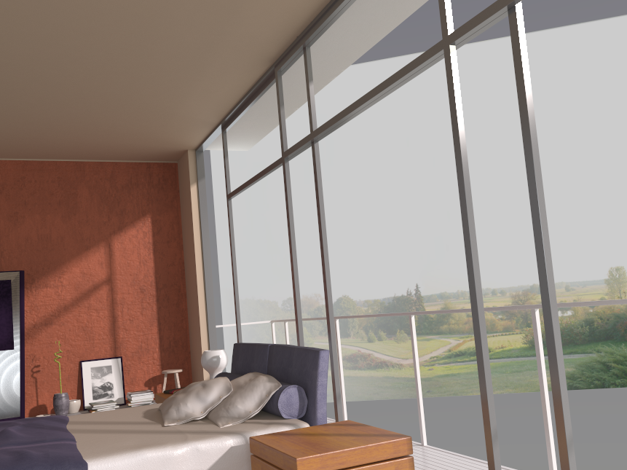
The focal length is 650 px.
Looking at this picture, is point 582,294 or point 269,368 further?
point 582,294

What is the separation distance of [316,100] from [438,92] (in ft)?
15.4

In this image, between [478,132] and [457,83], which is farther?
[478,132]

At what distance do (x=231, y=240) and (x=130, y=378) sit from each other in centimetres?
227

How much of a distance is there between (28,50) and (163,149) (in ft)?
9.64

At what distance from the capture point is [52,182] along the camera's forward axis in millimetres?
7532

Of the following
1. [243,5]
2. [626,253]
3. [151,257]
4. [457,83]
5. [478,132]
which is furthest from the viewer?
[478,132]

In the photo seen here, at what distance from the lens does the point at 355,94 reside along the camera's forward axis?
81.5ft

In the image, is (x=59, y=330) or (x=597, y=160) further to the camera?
(x=597, y=160)

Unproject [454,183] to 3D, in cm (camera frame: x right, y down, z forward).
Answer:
(513, -188, 2352)

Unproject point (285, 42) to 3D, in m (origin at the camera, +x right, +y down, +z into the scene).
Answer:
(-0.20, -1.43, 4.85)

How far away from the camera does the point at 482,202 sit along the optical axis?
76.0 feet

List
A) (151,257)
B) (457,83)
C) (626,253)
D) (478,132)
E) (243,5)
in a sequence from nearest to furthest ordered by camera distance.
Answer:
(457,83) < (243,5) < (151,257) < (626,253) < (478,132)

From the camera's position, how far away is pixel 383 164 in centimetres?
2429

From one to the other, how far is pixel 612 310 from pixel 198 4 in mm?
20999

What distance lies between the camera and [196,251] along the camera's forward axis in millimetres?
7499

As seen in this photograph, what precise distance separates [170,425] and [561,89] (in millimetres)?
22194

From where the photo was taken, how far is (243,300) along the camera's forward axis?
25331 millimetres

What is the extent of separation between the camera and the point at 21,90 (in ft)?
17.6

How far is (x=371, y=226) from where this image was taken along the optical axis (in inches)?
953

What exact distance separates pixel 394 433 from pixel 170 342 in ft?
17.3

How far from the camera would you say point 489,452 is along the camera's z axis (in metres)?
2.93

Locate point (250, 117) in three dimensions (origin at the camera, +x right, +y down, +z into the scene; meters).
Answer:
(-0.64, -1.19, 6.61)
